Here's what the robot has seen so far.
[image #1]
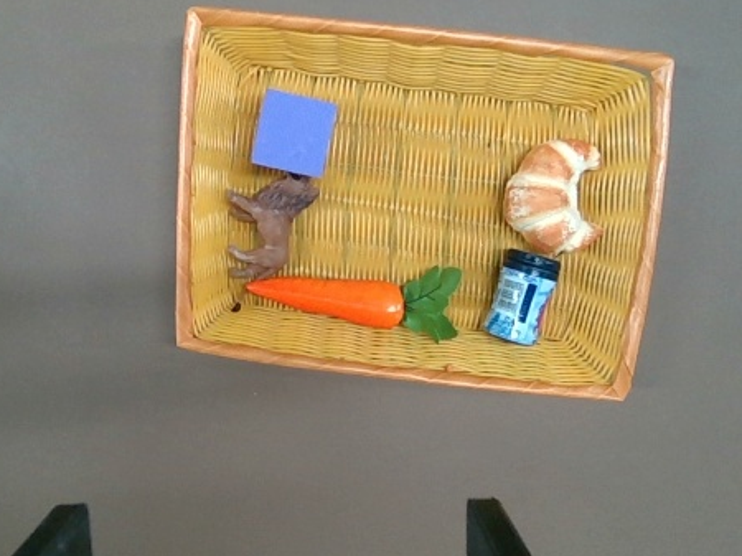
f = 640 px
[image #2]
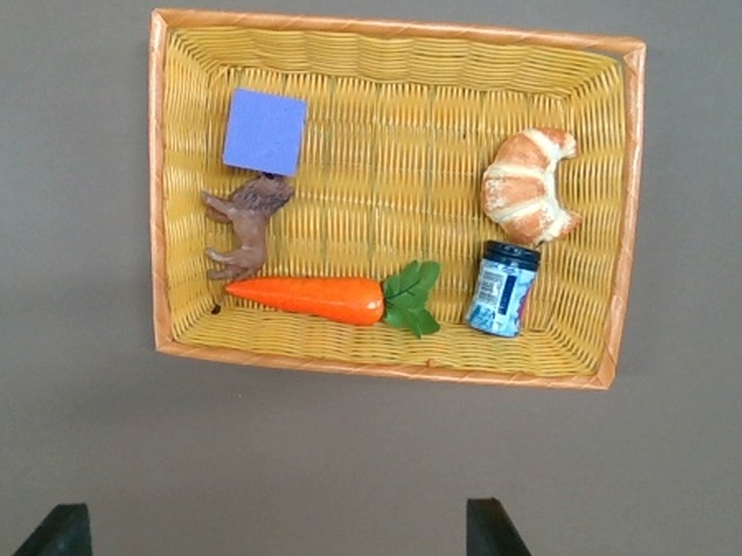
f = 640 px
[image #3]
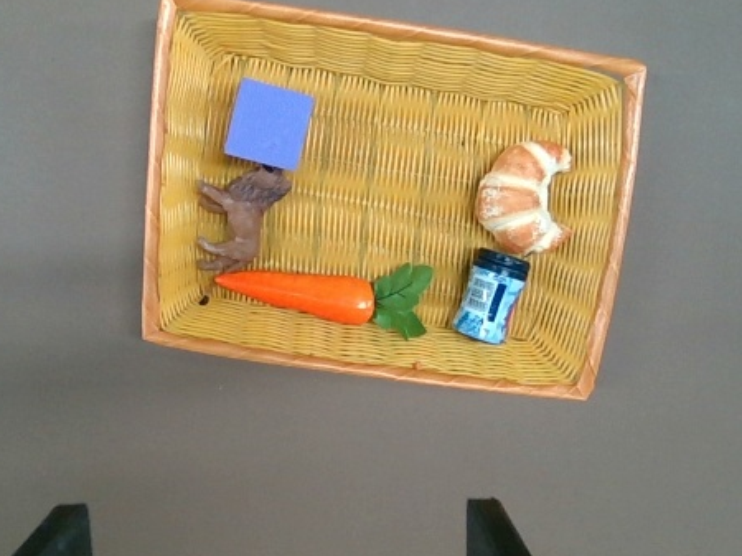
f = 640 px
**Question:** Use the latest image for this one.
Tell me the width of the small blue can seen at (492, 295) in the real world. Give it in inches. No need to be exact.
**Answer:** 2 in.

